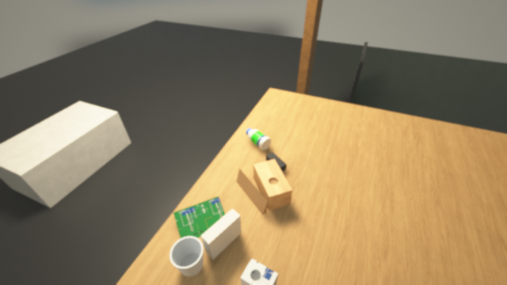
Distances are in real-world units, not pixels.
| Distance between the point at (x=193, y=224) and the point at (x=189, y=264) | 4.4 inches |
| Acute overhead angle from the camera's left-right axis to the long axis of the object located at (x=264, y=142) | 49 degrees |
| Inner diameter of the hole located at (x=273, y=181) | 1.2 inches |
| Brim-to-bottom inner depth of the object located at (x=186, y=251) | 2.5 inches |
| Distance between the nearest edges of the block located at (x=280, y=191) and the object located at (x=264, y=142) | 4.6 inches |
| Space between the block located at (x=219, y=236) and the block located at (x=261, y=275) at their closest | 3.5 inches |
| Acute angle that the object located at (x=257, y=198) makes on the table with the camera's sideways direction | 57 degrees |
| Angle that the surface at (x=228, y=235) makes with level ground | 90 degrees |
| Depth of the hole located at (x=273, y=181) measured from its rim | 0.5 inches |
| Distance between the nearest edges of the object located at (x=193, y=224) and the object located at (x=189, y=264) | 1.4 inches |
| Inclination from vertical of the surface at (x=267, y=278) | 89 degrees |
